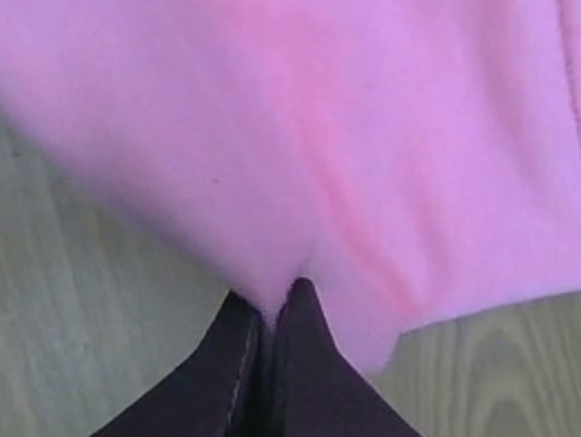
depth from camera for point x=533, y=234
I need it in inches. 8.4 inches.
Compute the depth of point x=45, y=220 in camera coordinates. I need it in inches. 8.4 inches.
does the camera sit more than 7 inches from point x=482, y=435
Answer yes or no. Yes.
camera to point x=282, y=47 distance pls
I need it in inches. 7.8 inches.
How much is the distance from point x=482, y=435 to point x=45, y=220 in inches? 5.1 inches.
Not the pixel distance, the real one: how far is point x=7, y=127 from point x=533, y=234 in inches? 5.1 inches.
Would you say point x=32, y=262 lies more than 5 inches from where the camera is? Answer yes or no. Yes.
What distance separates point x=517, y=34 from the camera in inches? 7.9 inches.
